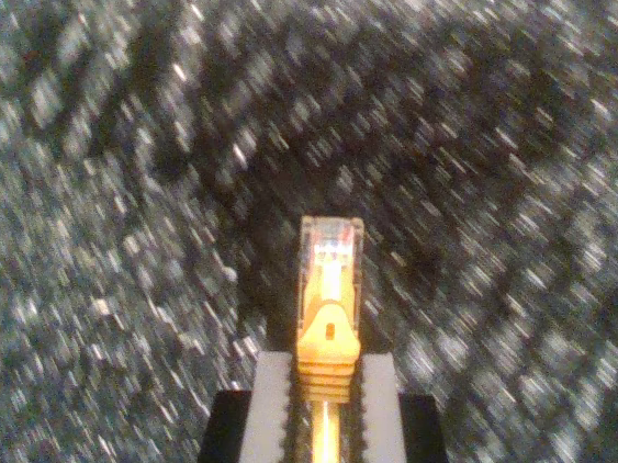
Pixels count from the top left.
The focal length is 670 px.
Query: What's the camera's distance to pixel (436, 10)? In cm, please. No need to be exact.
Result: Roughly 13 centimetres from the viewpoint.
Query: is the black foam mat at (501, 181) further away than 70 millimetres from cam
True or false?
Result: True
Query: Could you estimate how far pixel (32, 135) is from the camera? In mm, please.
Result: About 135 millimetres.
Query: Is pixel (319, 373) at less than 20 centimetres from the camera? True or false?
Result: True
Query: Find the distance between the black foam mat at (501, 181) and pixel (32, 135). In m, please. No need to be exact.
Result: Roughly 0.10 metres.
